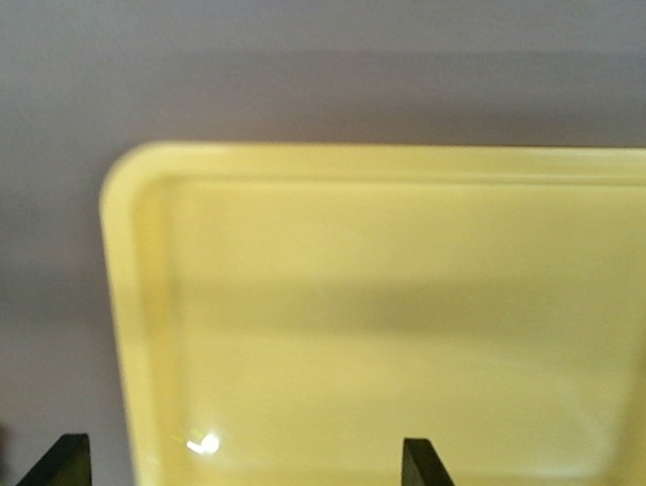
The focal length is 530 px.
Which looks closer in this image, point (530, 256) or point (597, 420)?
point (530, 256)

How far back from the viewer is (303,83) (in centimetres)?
26.2

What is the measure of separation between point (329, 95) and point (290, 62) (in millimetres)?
25

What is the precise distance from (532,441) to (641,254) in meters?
0.133

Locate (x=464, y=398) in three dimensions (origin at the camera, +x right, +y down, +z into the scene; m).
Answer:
(0.086, 0.096, 0.329)

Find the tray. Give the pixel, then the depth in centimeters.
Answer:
(421,337), 31.3 centimeters

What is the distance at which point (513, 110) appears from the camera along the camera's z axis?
0.885ft

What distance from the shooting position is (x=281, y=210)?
284 millimetres

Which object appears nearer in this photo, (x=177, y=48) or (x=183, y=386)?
(x=177, y=48)

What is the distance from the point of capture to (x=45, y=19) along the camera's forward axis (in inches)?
9.75

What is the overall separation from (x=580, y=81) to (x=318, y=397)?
223mm

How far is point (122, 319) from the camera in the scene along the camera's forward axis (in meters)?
0.277

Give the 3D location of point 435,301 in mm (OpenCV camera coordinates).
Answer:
(63, 33, 305)

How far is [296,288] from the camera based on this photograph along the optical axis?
300mm

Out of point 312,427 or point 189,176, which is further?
point 312,427

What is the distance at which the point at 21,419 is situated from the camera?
32.7cm

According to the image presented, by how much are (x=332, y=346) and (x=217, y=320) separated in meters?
0.069

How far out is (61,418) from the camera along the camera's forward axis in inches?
12.90
